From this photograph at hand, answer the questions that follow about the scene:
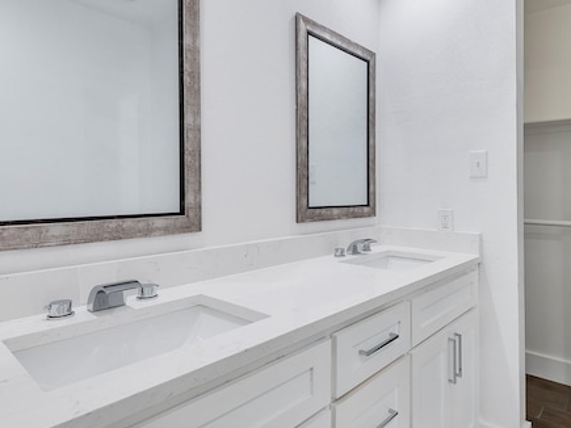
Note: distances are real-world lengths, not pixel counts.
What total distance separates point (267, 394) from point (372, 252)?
1.08 metres

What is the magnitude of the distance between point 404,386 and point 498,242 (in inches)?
31.2

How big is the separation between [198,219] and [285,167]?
443 mm

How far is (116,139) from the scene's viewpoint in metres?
1.13

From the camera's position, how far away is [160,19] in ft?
3.92

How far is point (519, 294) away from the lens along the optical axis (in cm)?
156

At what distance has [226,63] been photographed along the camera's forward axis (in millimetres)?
1359

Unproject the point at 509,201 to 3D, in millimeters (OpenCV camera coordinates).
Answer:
(932, -52, 1546)

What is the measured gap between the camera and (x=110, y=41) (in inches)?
43.8

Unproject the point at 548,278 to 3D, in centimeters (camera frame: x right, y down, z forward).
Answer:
(157, 39, 223)

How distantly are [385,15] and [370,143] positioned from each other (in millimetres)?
676

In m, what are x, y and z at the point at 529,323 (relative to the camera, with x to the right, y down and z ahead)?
(1.51, 0.68, 2.32)

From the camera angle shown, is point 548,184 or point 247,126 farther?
point 548,184

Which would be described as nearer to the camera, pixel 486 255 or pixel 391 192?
pixel 486 255

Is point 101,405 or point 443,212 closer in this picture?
point 101,405

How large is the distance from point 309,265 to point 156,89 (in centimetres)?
80

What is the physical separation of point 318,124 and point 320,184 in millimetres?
263

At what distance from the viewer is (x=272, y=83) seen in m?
1.51

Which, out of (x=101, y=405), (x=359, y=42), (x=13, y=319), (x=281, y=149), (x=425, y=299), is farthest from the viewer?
(x=359, y=42)

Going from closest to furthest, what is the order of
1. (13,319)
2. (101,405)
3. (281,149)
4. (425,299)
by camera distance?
1. (101,405)
2. (13,319)
3. (425,299)
4. (281,149)

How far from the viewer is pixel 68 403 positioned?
1.94 feet

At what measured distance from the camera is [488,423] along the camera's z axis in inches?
64.7

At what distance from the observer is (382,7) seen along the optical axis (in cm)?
197
